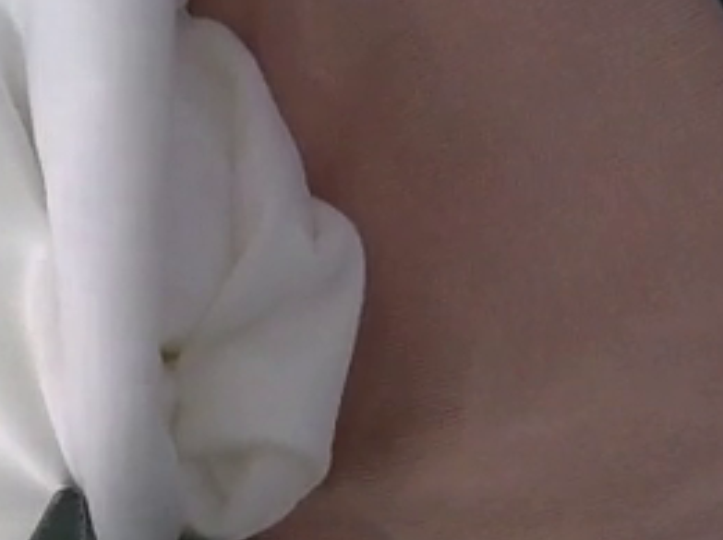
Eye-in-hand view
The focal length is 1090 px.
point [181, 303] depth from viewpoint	0.107 m.
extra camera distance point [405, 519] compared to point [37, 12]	0.028 m.
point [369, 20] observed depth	0.124 m.
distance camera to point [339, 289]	0.121 m.
